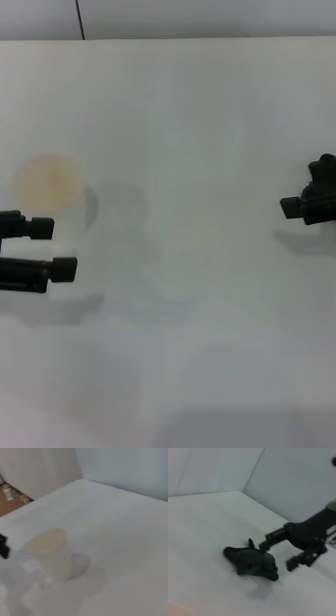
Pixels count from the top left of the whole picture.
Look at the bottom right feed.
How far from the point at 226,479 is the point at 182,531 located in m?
0.371

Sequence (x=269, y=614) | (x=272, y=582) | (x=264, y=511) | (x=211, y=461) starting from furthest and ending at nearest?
(x=264, y=511), (x=211, y=461), (x=272, y=582), (x=269, y=614)

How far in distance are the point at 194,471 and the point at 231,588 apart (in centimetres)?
35.5

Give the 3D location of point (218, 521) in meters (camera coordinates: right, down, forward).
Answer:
(-0.083, -0.025, 0.616)

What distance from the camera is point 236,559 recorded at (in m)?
0.473

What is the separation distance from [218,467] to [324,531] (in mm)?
415

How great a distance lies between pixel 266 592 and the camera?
452mm

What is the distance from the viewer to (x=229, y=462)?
0.763 m

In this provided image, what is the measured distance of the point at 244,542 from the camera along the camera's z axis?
0.588 m

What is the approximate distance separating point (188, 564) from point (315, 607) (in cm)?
25.8

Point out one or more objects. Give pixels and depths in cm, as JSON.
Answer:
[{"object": "dark green-black rag", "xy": [252, 562], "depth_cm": 46.8}]

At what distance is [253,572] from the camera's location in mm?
463

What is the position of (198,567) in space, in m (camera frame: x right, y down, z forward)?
(-0.091, 0.060, 0.419)

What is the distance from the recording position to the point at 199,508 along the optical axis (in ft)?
2.082

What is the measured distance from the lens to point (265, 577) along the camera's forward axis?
48.6 centimetres

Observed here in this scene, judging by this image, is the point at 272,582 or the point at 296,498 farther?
the point at 296,498

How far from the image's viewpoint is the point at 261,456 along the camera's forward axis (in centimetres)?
92.3

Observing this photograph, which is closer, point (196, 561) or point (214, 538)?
point (196, 561)
